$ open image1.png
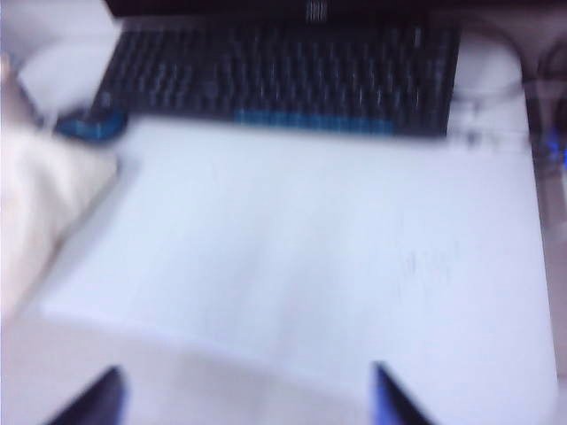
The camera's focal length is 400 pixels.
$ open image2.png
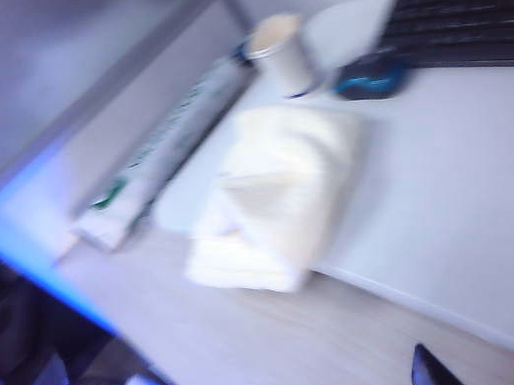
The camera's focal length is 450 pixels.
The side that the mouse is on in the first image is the left.
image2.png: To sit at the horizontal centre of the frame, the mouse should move left.
